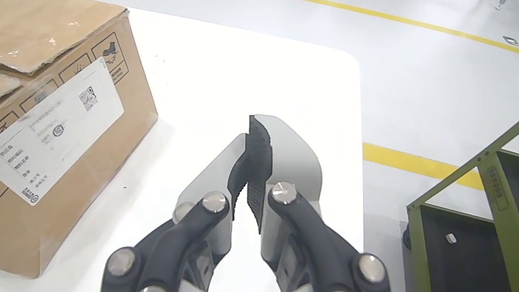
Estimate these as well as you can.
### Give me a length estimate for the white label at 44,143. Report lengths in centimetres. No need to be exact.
13

